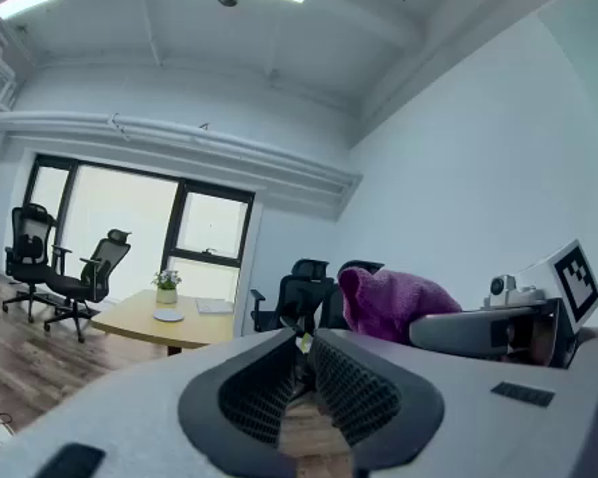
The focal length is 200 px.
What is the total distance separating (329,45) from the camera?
1.691 m

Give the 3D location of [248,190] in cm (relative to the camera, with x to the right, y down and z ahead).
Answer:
(-61.4, -58.6, 239.5)

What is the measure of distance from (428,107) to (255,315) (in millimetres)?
2305

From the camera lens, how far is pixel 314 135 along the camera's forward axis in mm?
2331

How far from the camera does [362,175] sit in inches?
80.69

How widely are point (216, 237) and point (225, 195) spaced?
52.8 cm

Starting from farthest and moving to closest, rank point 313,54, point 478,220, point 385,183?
point 313,54 > point 385,183 > point 478,220

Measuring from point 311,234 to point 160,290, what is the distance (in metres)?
1.715

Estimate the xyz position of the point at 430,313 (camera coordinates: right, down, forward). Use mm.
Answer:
(95, 55, 129)

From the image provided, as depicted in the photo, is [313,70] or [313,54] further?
[313,70]

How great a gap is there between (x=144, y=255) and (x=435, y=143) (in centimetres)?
312.7

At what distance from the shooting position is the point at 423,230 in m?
1.195

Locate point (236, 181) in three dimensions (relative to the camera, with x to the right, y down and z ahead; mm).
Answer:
(-712, -654, 2210)

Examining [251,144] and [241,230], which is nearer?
[251,144]

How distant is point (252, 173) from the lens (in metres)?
2.257

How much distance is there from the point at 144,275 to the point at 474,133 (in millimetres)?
3347

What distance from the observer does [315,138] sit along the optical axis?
2331mm

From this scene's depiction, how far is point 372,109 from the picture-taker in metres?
2.139

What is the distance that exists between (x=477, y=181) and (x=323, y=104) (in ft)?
7.327

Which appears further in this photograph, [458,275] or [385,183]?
[385,183]

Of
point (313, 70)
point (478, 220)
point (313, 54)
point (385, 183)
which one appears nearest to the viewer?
point (478, 220)

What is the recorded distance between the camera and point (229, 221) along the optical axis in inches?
97.53

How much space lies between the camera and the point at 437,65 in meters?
1.145
